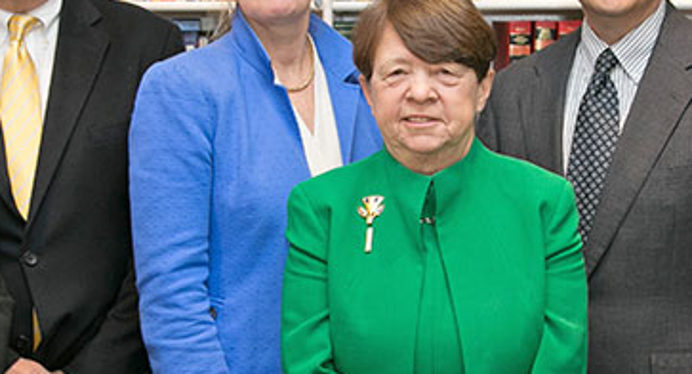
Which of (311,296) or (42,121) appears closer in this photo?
(311,296)

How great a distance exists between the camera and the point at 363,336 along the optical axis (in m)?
1.58

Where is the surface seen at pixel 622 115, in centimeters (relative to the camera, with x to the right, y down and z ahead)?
(45, -12, 184)

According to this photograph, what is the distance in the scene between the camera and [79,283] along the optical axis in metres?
1.93

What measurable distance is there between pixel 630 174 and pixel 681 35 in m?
0.26

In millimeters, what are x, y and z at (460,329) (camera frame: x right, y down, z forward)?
(159, 197, 1564)

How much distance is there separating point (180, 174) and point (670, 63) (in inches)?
31.4

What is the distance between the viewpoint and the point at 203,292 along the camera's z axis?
68.4 inches

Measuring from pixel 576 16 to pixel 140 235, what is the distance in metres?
2.09

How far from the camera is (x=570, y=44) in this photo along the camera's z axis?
1986 mm

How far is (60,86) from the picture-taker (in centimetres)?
198

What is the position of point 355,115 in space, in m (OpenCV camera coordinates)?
(0.02, -0.12, 1.85)

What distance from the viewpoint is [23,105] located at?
199 centimetres

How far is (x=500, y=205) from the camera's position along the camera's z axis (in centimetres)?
162

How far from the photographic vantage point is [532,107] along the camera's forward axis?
193 cm

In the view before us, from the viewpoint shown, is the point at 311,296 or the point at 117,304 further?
the point at 117,304

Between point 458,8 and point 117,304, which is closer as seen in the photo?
point 458,8

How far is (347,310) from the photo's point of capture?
160cm

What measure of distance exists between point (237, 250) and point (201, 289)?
8cm

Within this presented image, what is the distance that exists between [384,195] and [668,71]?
1.72ft

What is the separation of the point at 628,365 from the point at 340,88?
0.64 metres
